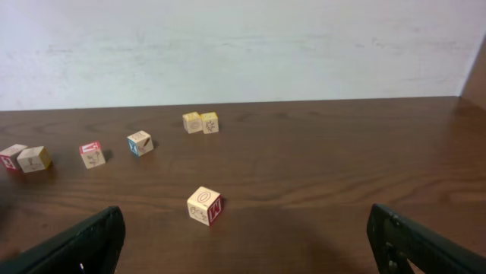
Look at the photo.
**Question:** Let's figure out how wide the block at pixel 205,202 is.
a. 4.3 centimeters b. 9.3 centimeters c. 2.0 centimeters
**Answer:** a. 4.3 centimeters

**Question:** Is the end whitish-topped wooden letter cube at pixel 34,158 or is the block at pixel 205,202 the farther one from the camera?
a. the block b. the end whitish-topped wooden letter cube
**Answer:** b. the end whitish-topped wooden letter cube

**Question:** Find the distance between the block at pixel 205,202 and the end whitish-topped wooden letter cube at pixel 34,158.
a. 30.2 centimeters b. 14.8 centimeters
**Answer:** a. 30.2 centimeters

